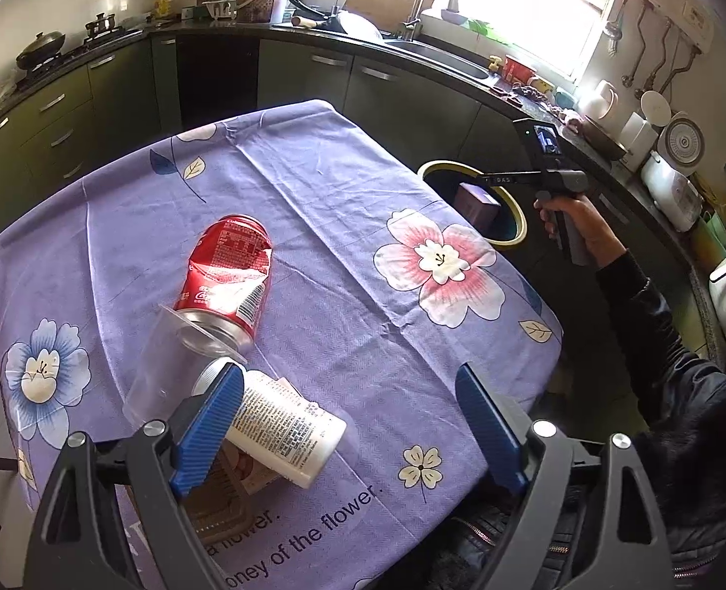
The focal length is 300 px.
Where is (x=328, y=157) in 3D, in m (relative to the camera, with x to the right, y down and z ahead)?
(-0.050, -0.201, 0.409)

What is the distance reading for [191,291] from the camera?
0.18 meters

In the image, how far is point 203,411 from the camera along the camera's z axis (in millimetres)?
84

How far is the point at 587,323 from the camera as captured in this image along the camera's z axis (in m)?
0.97

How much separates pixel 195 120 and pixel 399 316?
1609 millimetres

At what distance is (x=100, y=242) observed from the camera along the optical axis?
252 mm

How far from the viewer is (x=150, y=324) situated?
225mm

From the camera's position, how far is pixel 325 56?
74.3cm

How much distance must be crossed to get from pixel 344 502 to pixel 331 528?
24 mm

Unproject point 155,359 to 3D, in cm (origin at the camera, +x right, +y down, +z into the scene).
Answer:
(-14.0, 4.5, 16.8)

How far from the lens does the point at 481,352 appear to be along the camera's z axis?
289 mm

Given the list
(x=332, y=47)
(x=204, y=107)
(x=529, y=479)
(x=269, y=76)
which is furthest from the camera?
(x=204, y=107)

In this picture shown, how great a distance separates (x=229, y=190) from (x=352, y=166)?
0.18m

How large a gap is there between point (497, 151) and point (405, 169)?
1.615 ft

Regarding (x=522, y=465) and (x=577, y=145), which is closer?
(x=522, y=465)

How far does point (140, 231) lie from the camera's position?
27.3 cm

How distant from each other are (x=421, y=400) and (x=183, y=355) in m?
0.19

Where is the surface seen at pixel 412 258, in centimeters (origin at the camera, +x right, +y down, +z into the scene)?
(5.6, -4.1, 33.6)

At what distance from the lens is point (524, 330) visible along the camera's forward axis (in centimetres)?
31.7

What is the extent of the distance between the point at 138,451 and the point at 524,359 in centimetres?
33.8

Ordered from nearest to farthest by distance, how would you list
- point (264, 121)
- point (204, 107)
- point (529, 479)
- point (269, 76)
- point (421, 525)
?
point (529, 479)
point (421, 525)
point (264, 121)
point (269, 76)
point (204, 107)

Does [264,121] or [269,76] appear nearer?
[264,121]

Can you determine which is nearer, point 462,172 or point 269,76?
point 462,172
